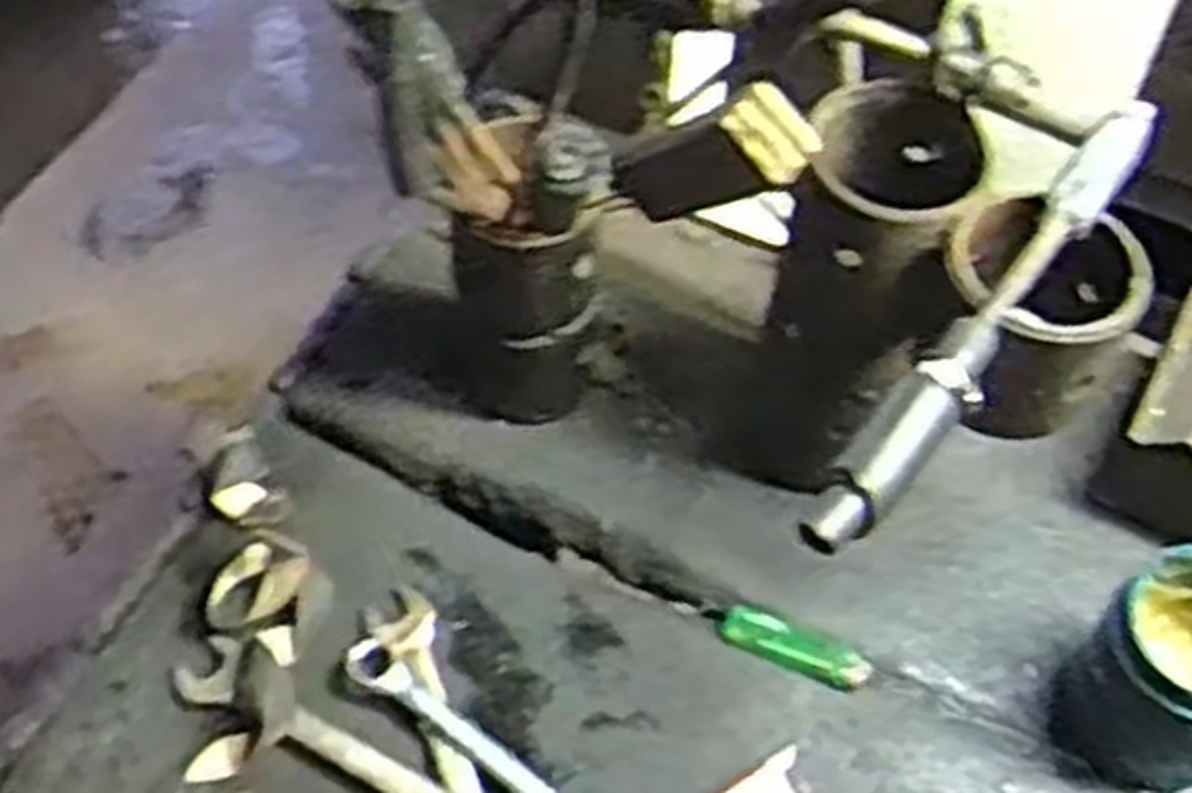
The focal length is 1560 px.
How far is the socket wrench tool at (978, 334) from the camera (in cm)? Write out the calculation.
Edge pixels: (1153, 104), (820, 551)
True size across the line of sight ≈ 23.7 cm
Size in pixels = √((1153 - 820)² + (551 - 104)²) = 557 px
Depth = focal length · true size / size in pixels = 1560 · 23.7 / 557 = 66.4 cm
